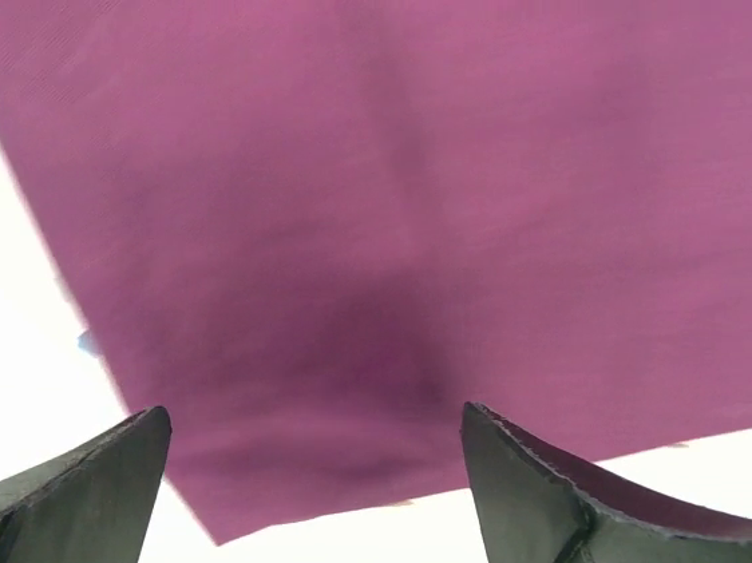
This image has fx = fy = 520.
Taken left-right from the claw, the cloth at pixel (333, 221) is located 0.5 cm right.
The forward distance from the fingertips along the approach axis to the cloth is 6.2 cm.
